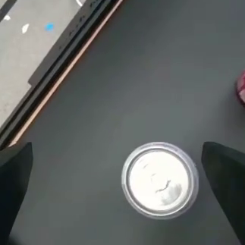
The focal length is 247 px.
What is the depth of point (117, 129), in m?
0.345
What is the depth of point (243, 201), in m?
0.080
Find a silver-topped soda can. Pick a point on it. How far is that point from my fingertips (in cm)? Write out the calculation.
Where the fingertips would meet: pixel (121, 153), depth ≈ 11.0 cm
Silver-topped soda can: pixel (159, 178), depth ≈ 19.8 cm
Forward = object depth − fingertip depth = 19.8 − 11.0 = 8.8 cm
Right of the fingertips ≈ 3.9 cm
Down from the fingertips ≈ 3.6 cm
Distance = √(forward² + right² + down²) = √(8.8² + 3.9² + 3.6²) = 10.3 cm
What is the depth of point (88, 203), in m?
0.336
